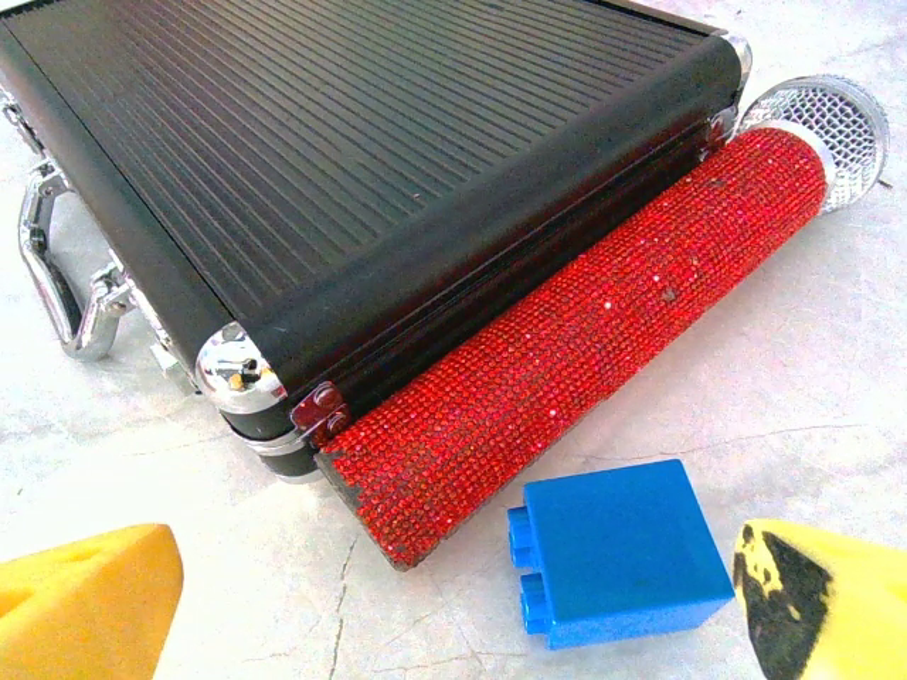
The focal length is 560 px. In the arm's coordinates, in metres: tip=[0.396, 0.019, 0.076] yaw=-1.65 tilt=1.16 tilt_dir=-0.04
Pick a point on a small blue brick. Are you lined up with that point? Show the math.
Small blue brick: at (615, 544)
Going straight down, the gripper lands at: (475, 639)
Gap right in the picture: about 0.033 m
Gap up in the picture: about 0.012 m
Picture right, in the arm's axes = (cos(yaw), sin(yaw)) = (cos(-1.65), sin(-1.65)) = (-0.079, -0.997)
Picture up, in the arm's axes = (-sin(yaw), cos(yaw)) = (0.997, -0.079)
Move = gap right * picture right + gap up * picture up = 0.033 * (-0.079, -0.997) + 0.012 * (0.997, -0.079) = (0.009, -0.034) m
Target = tip + move = (0.396, 0.019) + (0.009, -0.034) = (0.405, -0.015) m
Length of the move = sqrt(0.009^2 + (-0.034)^2) = 0.035 m
Lined up (within 0.02 m)? 0.035 >= 0.02, so no
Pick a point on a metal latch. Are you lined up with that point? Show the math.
Metal latch: at (322, 417)
Going straight down, the gripper lands at: (475, 639)
Gap right in the picture: about -0.035 m
Gap up in the picture: about 0.043 m
Picture right, in the arm's axes = (cos(yaw), sin(yaw)) = (cos(-1.65), sin(-1.65)) = (-0.079, -0.997)
Picture up, in the arm's axes = (-sin(yaw), cos(yaw)) = (0.997, -0.079)
Move = gap right * picture right + gap up * picture up = -0.035 * (-0.079, -0.997) + 0.043 * (0.997, -0.079) = (0.046, 0.031) m
Target = tip + move = (0.396, 0.019) + (0.046, 0.031) = (0.442, 0.050) m
Length of the move = sqrt(0.046^2 + 0.031^2) = 0.055 m
Lined up (within 0.02 m)? 0.055 >= 0.02, so no
